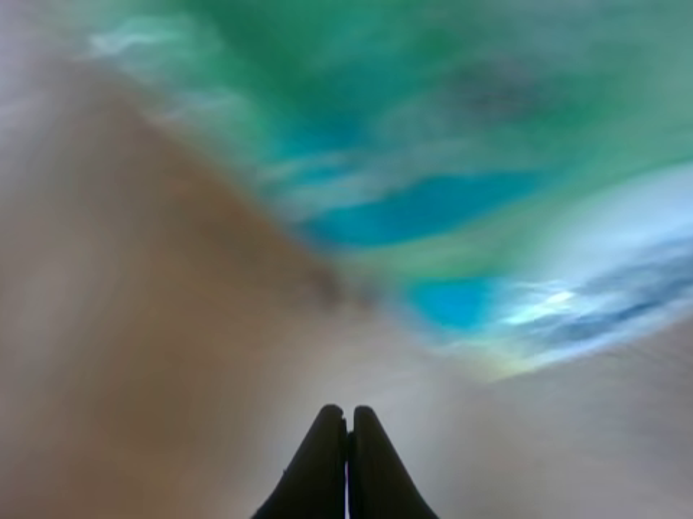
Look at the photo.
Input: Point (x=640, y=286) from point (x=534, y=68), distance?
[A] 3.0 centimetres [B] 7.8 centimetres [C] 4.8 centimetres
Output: [C]
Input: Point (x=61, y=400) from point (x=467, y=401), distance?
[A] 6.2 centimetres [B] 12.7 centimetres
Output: [B]
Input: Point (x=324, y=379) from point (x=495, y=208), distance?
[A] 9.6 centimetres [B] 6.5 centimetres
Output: [B]
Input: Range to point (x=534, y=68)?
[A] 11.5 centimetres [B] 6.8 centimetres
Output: [B]
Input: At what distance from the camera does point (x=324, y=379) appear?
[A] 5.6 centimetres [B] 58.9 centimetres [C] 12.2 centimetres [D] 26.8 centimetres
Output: [C]
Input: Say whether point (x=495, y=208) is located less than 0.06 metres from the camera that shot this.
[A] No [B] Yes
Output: [A]
